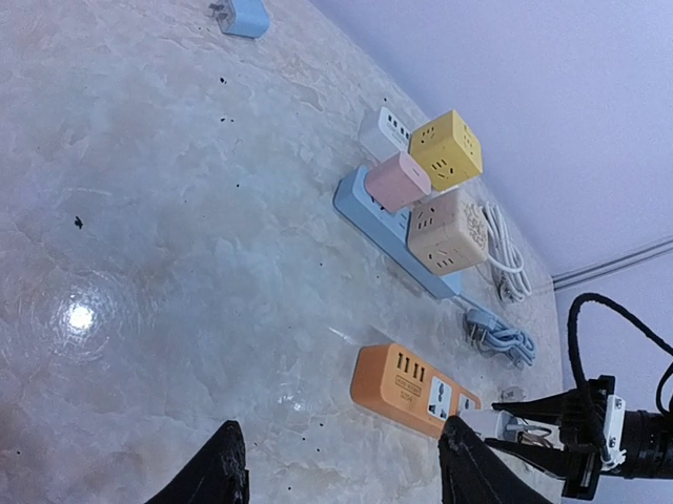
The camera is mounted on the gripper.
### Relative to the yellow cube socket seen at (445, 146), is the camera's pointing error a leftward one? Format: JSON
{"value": "yes"}

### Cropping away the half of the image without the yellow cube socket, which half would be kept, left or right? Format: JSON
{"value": "right"}

